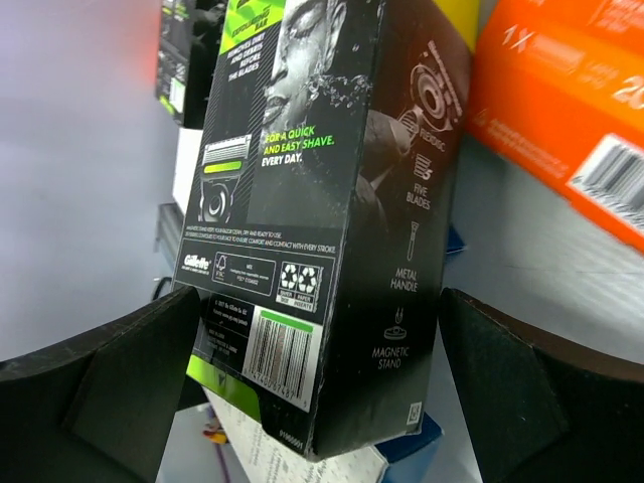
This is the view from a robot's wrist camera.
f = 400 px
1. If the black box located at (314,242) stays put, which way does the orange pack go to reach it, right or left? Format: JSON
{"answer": "left"}
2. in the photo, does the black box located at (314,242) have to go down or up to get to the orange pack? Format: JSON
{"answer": "up"}
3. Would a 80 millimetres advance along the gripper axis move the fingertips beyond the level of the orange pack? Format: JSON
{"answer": true}
